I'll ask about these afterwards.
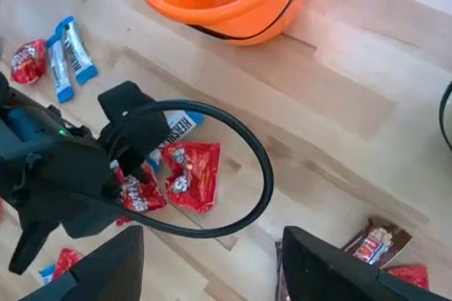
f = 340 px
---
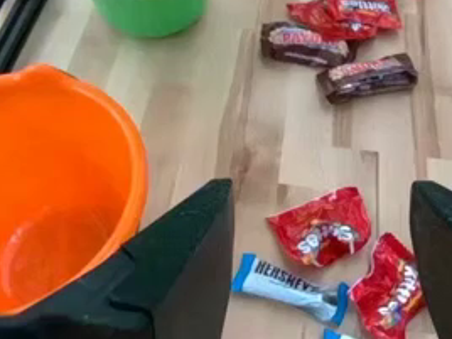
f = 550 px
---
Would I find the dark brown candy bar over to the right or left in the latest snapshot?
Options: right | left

right

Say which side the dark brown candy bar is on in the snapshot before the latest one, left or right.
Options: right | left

right

